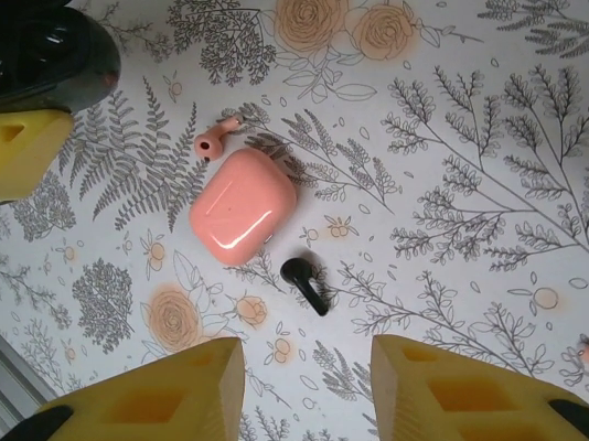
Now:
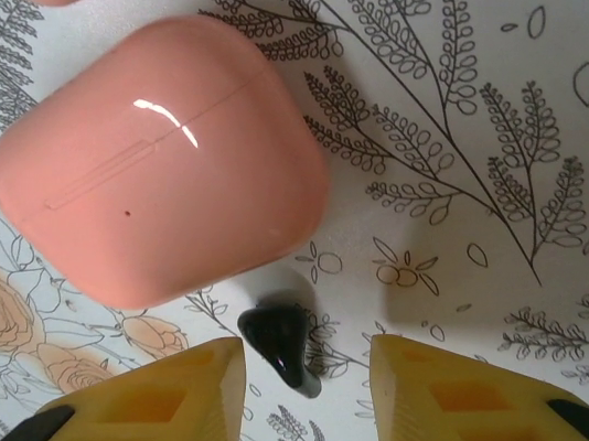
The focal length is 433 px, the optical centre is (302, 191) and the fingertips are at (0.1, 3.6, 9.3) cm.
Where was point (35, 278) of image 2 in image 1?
[200, 291]
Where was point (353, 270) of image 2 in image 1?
[322, 235]
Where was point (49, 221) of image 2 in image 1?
[207, 220]
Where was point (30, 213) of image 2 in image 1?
[201, 222]
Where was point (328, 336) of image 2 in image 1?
[324, 277]
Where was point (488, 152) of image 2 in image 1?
[347, 166]
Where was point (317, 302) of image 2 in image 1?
[313, 258]
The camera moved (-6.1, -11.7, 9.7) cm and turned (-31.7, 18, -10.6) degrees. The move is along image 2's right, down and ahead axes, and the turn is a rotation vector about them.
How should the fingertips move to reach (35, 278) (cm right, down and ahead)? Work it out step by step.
Match in image 1: (200, 291)
Lens distortion: small
Corrected for the turn = (200, 291) rotated by (31.7, -18, 10.6) degrees = (32, 0)
Shift in y = 0 − 278 = -278 px
Pixels from centre = 0 − 191 = -191 px
Depth = (focal length × move down − pixels from centre × move ahead) ÷ shift = (433 × (-11.7) − (-191) × 9.7) ÷ (-278) = (-5066.1 − (-1852.7)) ÷ (-278) = -3213.4 ÷ (-278) = 11.6 cm
Right of the camera = (x − centre x) × depth ÷ focal length = (35 − 302) × 11.6 ÷ 433 = -7.2 cm
Down from the camera = (y − centre y) × depth ÷ focal length = (278 − 191) × 11.6 ÷ 433 = 2.3 cm
Offset = (right, down, depth) − fingertips = (-7.2, 2.3, 11.6) − (0.1, 3.6, 9.3) = (-7.3, -1.3, 2.3) cm
Between the fingers? no
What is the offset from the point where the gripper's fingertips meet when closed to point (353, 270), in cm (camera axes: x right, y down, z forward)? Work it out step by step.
Match in image 1: (322, 235)
Lens distortion: small
Corrected for the turn = (322, 235) rotated by (31.7, -18, 10.6) degrees = (190, -34)
Shift in y = -34 − 270 = -304 px
Pixels from centre = -34 − 191 = -225 px
Depth = (focal length × move down − pixels from centre × move ahead) ÷ shift = (433 × (-11.7) − (-225) × 9.7) ÷ (-304) = (-5066.1 − (-2182.5)) ÷ (-304) = -2883.6 ÷ (-304) = 9.5 cm
Right of the camera = (x − centre x) × depth ÷ focal length = (353 − 302) × 9.5 ÷ 433 = 1.1 cm
Down from the camera = (y − centre y) × depth ÷ focal length = (270 − 191) × 9.5 ÷ 433 = 1.7 cm
Offset = (right, down, depth) − fingertips = (1.1, 1.7, 9.5) − (0.1, 3.6, 9.3) = (1.0, -1.9, 0.2) cm
Between the fingers? maybe
